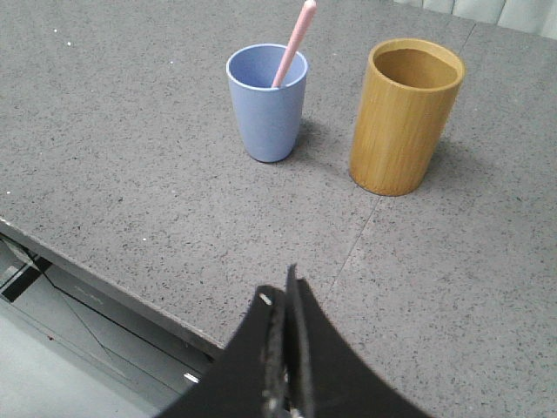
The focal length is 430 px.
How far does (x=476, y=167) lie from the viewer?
1.545 feet

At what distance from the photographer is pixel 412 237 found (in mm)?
410

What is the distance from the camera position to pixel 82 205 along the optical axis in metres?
0.438

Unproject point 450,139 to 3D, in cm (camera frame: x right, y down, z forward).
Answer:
(20.3, -6.9, 50.1)

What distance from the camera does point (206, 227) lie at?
419 mm

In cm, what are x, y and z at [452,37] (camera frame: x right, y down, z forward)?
(26.6, -24.3, 65.2)

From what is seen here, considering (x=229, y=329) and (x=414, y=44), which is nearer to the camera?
(x=229, y=329)

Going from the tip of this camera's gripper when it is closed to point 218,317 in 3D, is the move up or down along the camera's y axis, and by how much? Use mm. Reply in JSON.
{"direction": "down", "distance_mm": 67}

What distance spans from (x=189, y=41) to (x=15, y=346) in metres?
0.971

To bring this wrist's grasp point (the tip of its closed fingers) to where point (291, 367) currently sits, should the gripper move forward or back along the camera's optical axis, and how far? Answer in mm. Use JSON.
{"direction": "back", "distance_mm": 20}

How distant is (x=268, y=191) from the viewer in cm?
44.9

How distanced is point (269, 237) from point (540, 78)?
446 millimetres

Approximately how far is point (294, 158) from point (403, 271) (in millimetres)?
174

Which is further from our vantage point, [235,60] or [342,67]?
[342,67]

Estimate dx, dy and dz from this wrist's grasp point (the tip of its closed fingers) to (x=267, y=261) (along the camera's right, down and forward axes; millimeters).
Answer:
(-10, 26, 276)

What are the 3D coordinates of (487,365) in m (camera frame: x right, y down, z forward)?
(0.162, 0.127, 0.331)

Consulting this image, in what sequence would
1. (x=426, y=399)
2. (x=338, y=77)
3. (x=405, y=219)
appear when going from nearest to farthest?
(x=426, y=399) → (x=405, y=219) → (x=338, y=77)

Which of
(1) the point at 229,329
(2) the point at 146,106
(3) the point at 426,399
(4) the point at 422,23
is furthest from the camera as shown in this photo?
(4) the point at 422,23

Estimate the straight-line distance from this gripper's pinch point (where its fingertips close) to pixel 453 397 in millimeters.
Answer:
262

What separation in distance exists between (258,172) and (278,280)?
135 millimetres

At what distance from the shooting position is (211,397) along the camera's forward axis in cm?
6.6

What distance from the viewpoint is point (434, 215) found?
427 millimetres

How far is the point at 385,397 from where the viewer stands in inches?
2.56

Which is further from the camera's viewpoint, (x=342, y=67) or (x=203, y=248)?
(x=342, y=67)

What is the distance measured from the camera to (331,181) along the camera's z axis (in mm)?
458

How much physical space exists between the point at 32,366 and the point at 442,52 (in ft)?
3.911

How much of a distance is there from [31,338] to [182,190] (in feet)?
3.185
